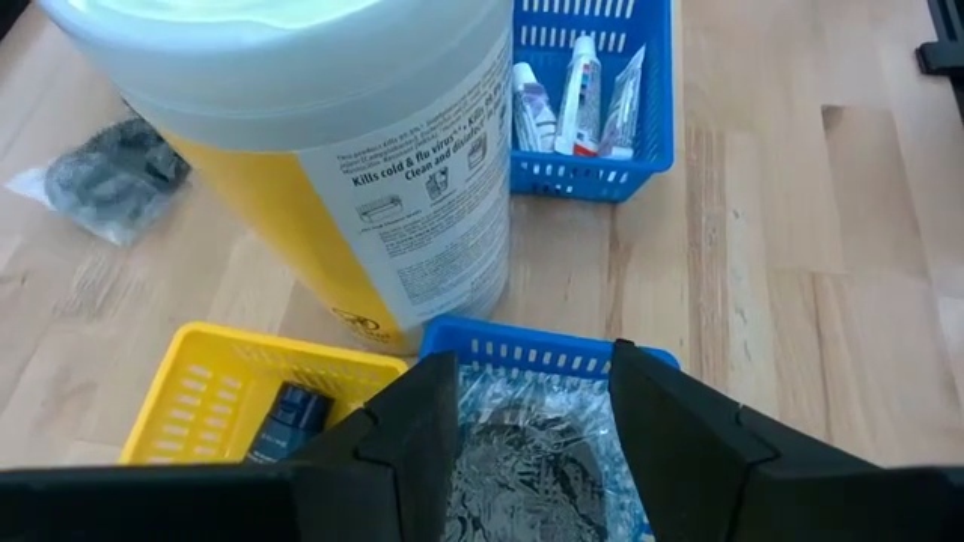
Looking at the blue basket at (627, 23) and the yellow basket at (226, 369), the one lying closer to the gripper's fingertips is the yellow basket.
To bring the dark bottle at (295, 419) to the horizontal middle of the image, push it to the right.
Toward the blue basket at (627, 23), the dark bottle at (295, 419) must move in the image in this vertical direction: up.
